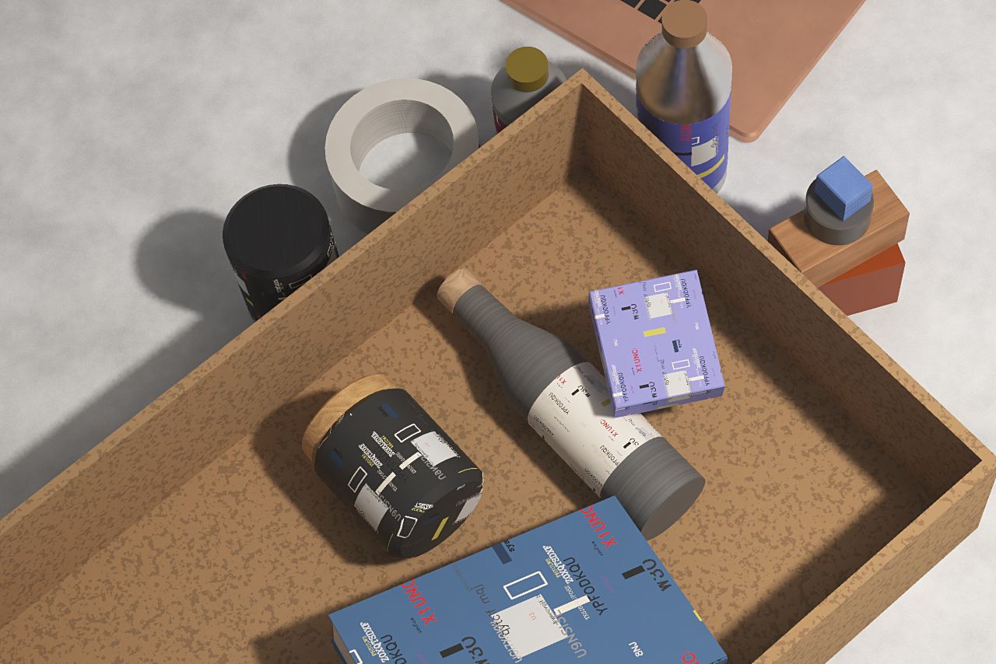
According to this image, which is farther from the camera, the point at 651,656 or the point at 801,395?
the point at 801,395

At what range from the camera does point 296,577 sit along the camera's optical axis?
153.1cm

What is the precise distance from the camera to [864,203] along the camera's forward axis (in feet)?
4.856

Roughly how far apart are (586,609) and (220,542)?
27.7cm

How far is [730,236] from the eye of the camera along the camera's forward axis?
1511 mm

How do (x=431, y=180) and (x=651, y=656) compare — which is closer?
(x=651, y=656)

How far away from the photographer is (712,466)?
1.545m

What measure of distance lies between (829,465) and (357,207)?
385mm

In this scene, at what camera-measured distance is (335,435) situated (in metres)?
1.489

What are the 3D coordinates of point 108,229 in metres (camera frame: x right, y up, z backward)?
(-0.291, 0.076, -1.663)

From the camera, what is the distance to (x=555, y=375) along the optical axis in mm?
1517

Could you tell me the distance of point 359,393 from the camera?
150.1 centimetres

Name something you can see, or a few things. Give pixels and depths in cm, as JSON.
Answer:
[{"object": "jar", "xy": [392, 466], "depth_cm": 147.2}, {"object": "can", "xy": [276, 244], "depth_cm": 152.2}]

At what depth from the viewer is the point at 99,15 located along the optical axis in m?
1.746

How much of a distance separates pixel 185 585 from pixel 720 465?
14.91 inches

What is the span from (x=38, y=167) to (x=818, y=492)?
2.089 ft

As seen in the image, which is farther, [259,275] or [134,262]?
[134,262]

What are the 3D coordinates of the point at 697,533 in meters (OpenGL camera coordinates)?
(0.137, -0.138, -1.525)
